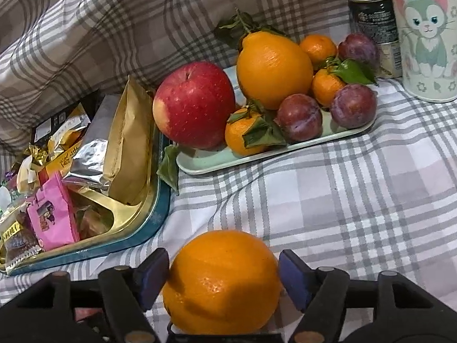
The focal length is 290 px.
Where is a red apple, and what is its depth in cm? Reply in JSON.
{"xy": [194, 106], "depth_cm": 22.8}
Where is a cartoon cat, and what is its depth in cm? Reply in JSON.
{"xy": [423, 20], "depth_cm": 16.0}
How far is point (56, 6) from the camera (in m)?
0.217
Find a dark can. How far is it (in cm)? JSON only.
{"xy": [373, 20], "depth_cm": 21.2}
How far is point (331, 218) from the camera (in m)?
0.198
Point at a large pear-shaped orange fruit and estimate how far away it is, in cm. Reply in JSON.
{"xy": [273, 67], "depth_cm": 22.2}
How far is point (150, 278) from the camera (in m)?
0.108
